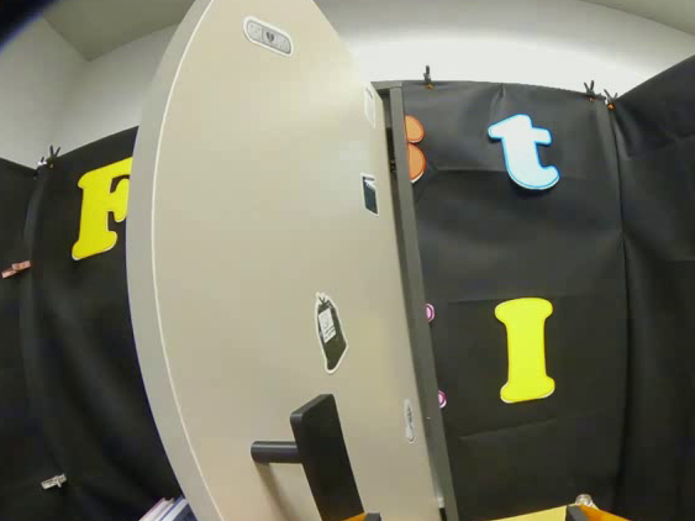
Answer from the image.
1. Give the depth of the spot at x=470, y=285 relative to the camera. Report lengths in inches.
The camera sees the spot at x=470, y=285 at a depth of 39 inches.
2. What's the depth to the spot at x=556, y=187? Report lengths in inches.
The depth at the spot at x=556, y=187 is 40 inches.
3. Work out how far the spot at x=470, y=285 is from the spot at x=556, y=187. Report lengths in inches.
The 3D distance between the spot at x=470, y=285 and the spot at x=556, y=187 comes to 16 inches.
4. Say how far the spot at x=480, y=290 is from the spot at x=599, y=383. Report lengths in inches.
The distance of the spot at x=480, y=290 from the spot at x=599, y=383 is about 18 inches.
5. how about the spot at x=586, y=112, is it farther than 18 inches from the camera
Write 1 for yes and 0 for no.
1
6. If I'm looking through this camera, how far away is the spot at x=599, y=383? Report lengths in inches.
Looking through the camera, the spot at x=599, y=383 is about 36 inches away.
